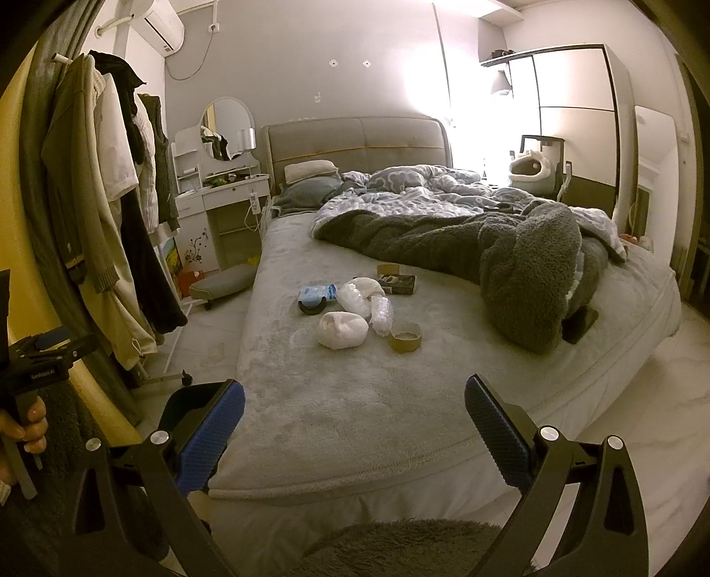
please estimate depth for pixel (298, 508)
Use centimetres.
~23 centimeters

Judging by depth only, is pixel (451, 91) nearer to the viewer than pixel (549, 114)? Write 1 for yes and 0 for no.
0

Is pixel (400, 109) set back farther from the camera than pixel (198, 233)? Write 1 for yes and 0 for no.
1

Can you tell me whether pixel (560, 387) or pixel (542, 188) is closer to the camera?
pixel (560, 387)

